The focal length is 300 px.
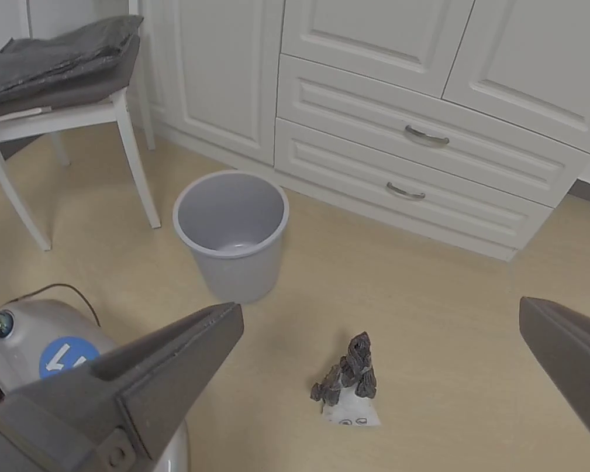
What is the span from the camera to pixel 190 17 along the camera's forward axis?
2.228ft

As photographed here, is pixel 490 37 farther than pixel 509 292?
No

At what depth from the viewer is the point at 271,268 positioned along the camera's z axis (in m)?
0.68

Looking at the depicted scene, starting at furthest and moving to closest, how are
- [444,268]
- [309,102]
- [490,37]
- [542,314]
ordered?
[444,268] > [309,102] > [490,37] > [542,314]

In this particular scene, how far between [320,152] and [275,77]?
0.775ft

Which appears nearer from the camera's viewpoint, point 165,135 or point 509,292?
point 509,292

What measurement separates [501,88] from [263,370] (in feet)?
2.56

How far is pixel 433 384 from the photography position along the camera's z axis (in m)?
0.62

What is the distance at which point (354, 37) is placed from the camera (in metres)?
0.54

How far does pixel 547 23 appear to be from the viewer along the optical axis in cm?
33.0

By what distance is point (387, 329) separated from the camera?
2.339 ft

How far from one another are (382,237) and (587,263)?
80.7cm

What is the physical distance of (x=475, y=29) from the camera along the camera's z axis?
41.1 cm

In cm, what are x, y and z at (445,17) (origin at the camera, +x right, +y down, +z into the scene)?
(27.5, -40.9, 42.3)

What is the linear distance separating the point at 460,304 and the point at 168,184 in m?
0.95

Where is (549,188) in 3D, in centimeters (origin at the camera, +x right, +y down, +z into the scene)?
(61.8, -8.4, 56.9)

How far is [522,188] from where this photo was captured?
0.60 metres

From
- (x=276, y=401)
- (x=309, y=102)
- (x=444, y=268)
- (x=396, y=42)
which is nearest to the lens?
(x=396, y=42)

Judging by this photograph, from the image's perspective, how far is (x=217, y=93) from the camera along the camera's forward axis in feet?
2.71

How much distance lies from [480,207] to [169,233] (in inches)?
33.86

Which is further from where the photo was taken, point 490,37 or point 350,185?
point 350,185

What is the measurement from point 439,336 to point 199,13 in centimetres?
103.0

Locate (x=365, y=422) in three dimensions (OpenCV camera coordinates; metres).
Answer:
(0.117, 0.370, 0.559)
